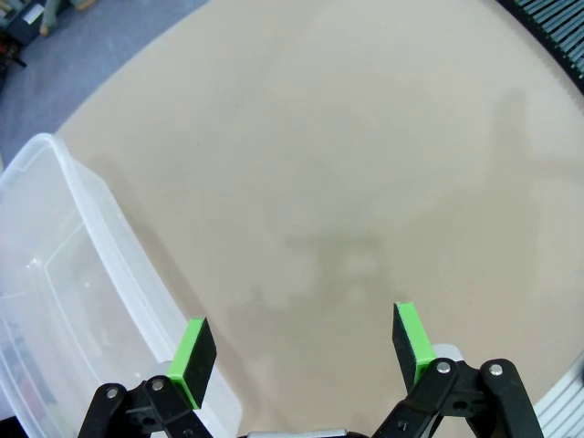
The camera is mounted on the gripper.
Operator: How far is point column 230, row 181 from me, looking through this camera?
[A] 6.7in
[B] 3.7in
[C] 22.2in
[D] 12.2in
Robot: [D]
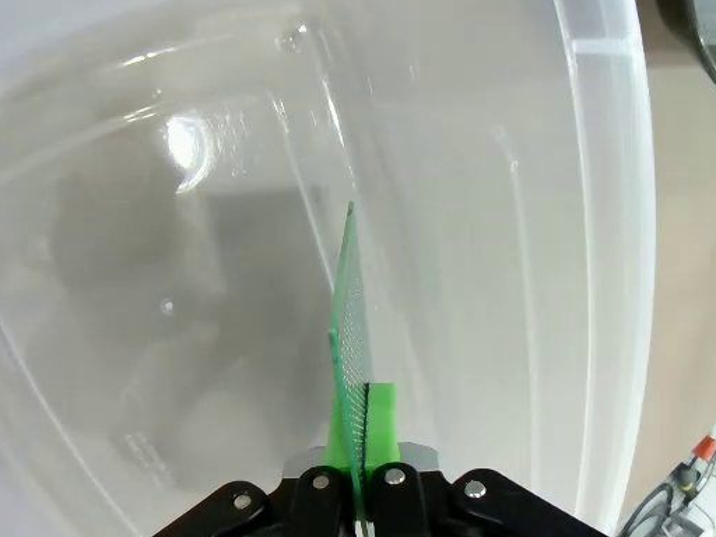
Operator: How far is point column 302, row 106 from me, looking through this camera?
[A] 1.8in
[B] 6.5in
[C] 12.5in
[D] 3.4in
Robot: [B]
